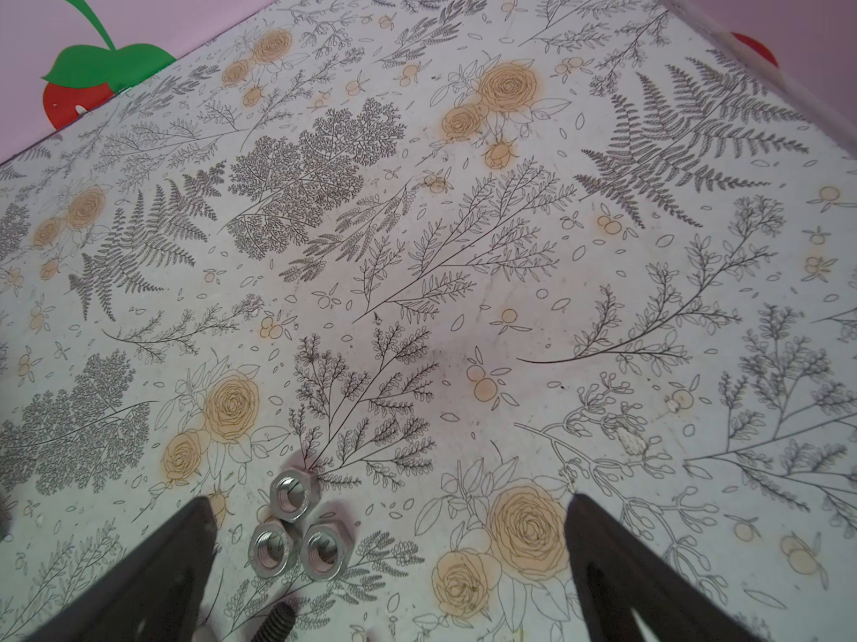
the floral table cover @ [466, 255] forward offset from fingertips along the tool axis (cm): 15.9
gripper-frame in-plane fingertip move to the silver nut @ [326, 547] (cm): left by 3.5; down by 10.2
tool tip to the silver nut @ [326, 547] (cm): 12.2
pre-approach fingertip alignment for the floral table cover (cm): right by 4.7; up by 1.7
